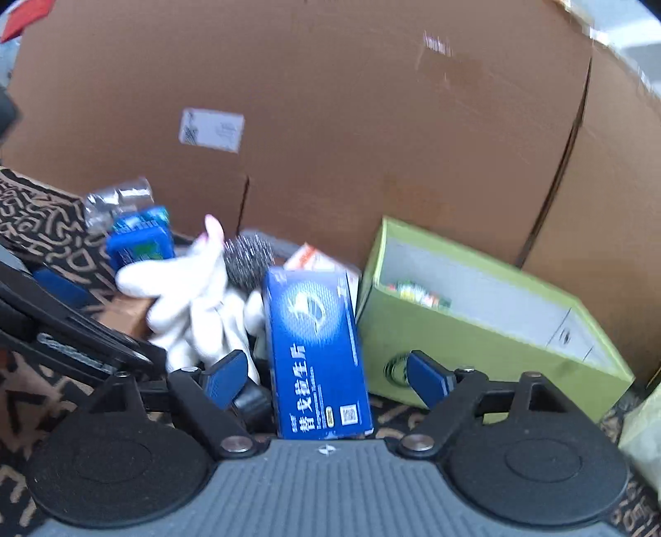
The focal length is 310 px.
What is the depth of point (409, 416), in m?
0.22
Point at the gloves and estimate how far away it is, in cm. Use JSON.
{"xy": [194, 298], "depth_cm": 20.6}
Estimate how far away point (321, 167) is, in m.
0.33
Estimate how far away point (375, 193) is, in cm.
33.3
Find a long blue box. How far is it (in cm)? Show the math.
Position in the image: (318, 351)
Endpoints: (268, 357), (358, 347)
Apparent size = √((358 − 268)² + (357 − 347)²) = 91 px
Actual size ≈ 5.8 cm
Depth = focal length × actual size / apparent size = 310 × 5.8 / 91 = 19.8 cm
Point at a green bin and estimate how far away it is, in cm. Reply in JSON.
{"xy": [475, 343], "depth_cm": 20.3}
